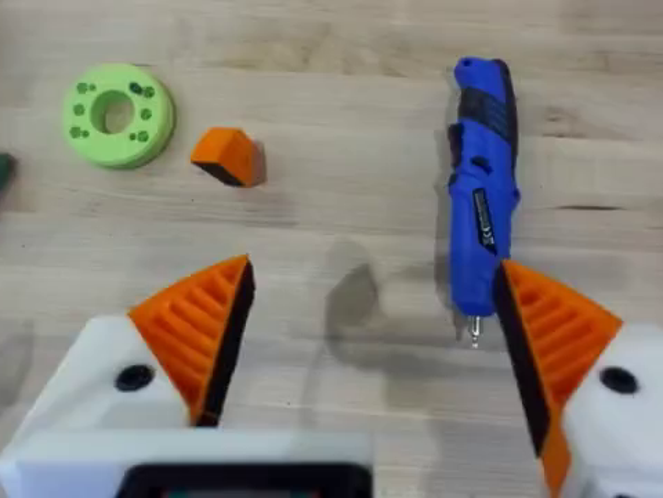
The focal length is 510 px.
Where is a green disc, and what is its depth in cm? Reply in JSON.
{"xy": [115, 87], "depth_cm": 42.2}
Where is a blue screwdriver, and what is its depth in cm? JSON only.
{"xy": [484, 133], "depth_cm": 38.9}
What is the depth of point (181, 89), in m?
0.441
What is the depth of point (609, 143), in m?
0.422
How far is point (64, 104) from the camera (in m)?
0.423
